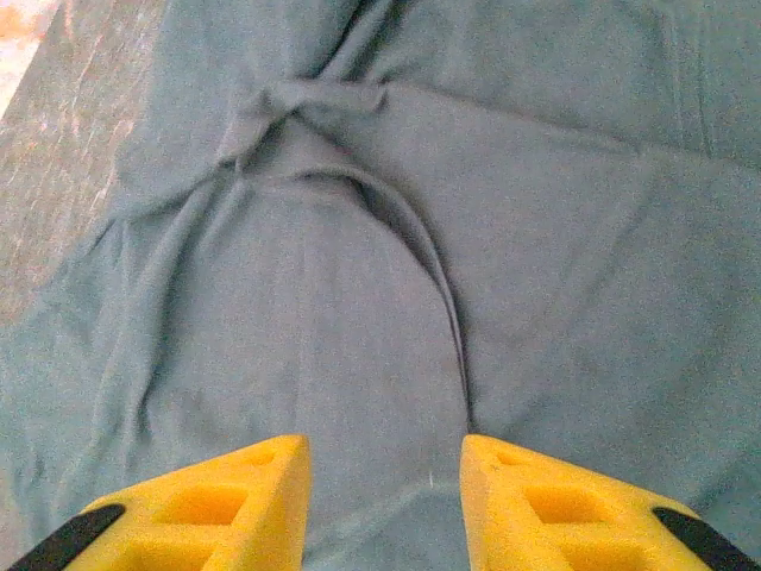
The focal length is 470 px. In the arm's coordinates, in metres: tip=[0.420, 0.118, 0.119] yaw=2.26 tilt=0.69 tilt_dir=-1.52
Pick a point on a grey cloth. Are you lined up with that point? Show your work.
Grey cloth: at (402, 226)
Going straight down, the gripper lands at: (532, 360)
Gap right in the picture ≈ -0.056 m
Gap up in the picture ≈ 0.053 m
Picture right, in the arm's axes = (cos(yaw), sin(yaw)) = (cos(2.26), sin(2.26)) = (-0.636, 0.772)
Picture up, in the arm's axes = (-sin(yaw), cos(yaw)) = (-0.772, -0.636)
Move = gap right × picture right + gap up × picture up = -0.056 × (-0.636, 0.772) + 0.053 × (-0.772, -0.636) = (-0.005, -0.077) m
Goal = tip + move = (0.420, 0.118) + (-0.005, -0.077) = (0.415, 0.041) m
Length of the move = √((-0.005)² + (-0.077)²) = 0.077 m
Lined up (within 0.02 m)? 0.077 ≥ 0.02, so no
